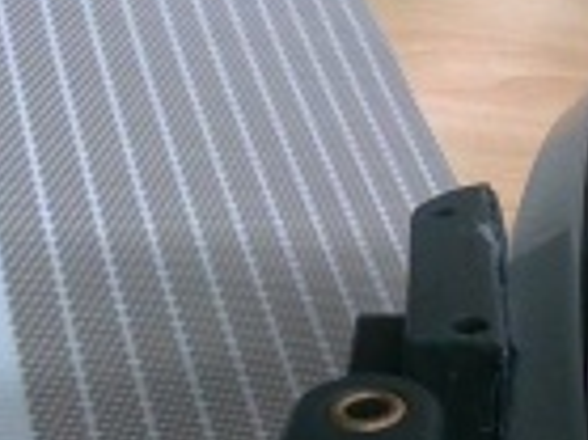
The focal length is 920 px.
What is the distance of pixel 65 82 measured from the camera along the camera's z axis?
0.891 feet

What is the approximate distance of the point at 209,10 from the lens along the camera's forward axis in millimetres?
322

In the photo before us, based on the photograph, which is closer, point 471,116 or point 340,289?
point 340,289

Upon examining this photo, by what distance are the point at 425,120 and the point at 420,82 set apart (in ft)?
0.075

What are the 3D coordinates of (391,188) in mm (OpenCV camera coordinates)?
(32, -10, 299)

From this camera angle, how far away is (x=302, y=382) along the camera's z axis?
0.235 meters

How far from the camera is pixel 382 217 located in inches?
11.35

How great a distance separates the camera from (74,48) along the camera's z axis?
0.283m

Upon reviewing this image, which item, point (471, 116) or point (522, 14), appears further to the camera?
point (522, 14)

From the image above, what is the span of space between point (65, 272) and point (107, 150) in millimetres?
44

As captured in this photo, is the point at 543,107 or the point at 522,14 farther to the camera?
the point at 522,14

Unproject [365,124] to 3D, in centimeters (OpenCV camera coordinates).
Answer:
(2.6, -3.2, 31.6)

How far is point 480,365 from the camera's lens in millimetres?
79

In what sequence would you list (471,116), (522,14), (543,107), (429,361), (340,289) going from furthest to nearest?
(522,14)
(543,107)
(471,116)
(340,289)
(429,361)

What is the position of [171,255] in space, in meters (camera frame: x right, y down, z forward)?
(-0.030, 0.009, 0.246)

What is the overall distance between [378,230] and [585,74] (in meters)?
0.180

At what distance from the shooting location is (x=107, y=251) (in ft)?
0.785

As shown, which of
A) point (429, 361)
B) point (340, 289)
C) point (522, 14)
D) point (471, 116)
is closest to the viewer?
point (429, 361)

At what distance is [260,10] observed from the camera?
333 millimetres

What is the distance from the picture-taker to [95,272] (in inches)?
9.20

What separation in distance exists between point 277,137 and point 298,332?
0.073 meters

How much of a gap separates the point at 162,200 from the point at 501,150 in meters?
0.142

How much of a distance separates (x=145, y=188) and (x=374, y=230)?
0.228 ft
